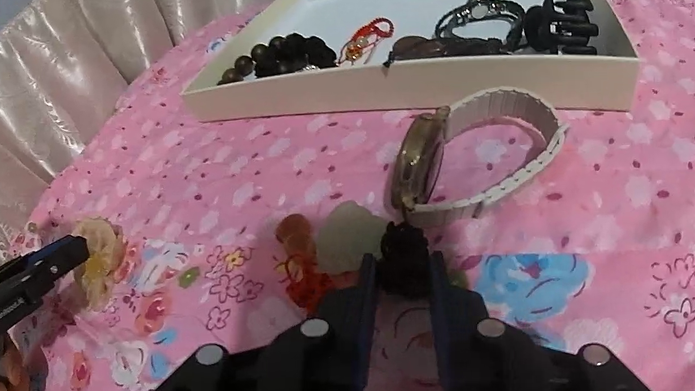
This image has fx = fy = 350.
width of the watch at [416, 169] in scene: 4.5 cm
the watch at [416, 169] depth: 12.7 cm
